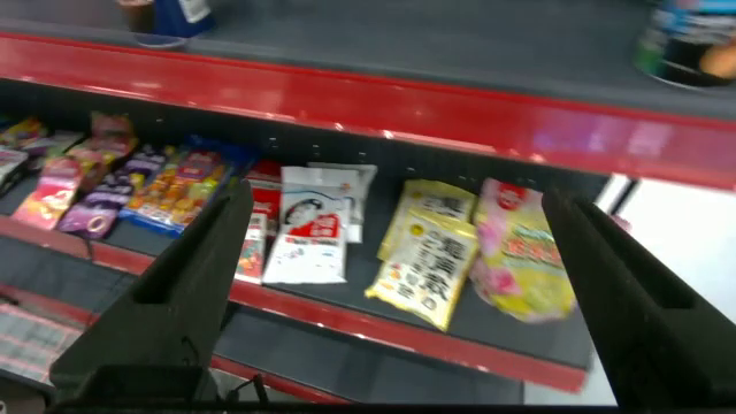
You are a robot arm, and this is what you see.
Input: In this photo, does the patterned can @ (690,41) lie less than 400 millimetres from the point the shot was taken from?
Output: yes
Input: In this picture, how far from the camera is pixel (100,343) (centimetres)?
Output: 6.8 centimetres
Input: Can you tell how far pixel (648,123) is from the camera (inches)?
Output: 8.5 inches
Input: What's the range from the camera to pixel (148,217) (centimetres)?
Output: 69.3 centimetres
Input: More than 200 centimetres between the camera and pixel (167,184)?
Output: no
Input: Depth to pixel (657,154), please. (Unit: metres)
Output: 0.223 metres
